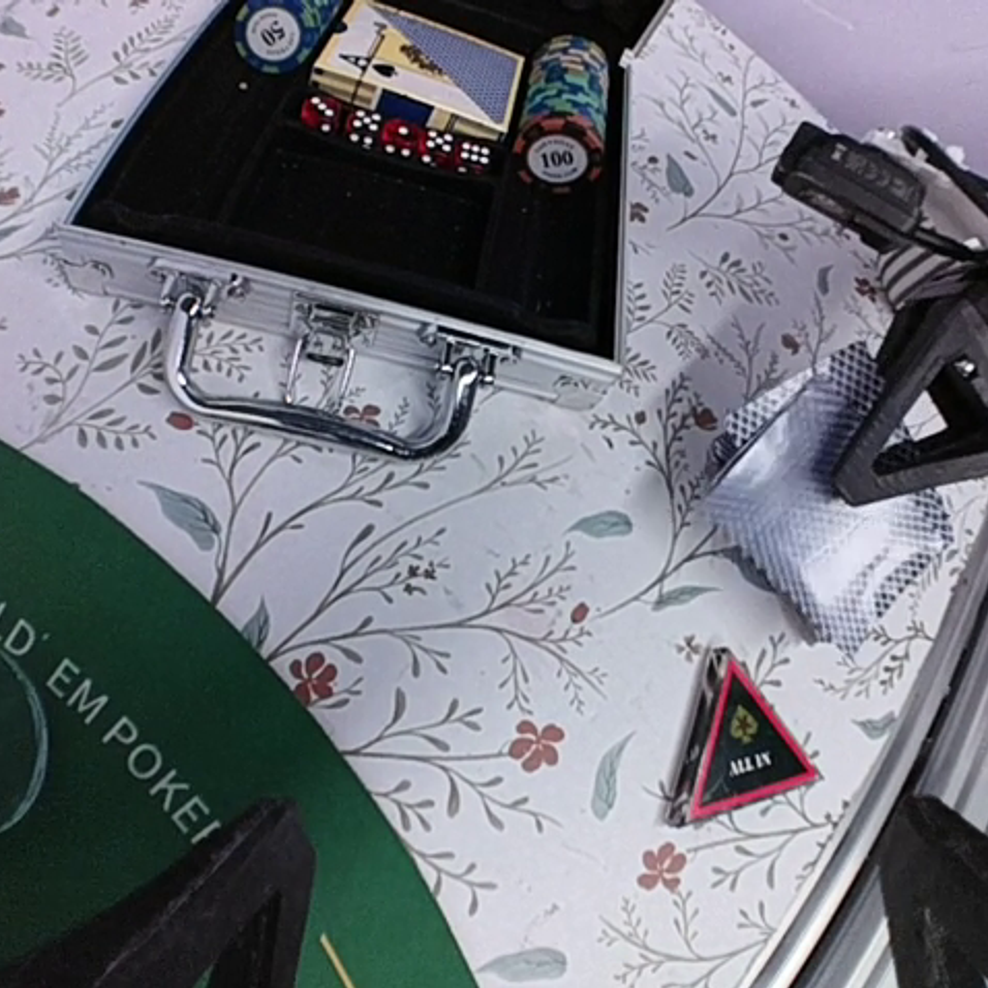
Tell me: left or right, which way does the red-black triangle token have to move in this photo to be in line with the gripper?
left

To drag the red-black triangle token across to the case handle, does it go up or down in the image?
up

Which way — left or right — should the gripper slide to line up with the case handle?
left

Would the gripper's fingertips pass the red-black triangle token on a forward move of 0.04 meters? Write 1 for yes and 0 for no.
0

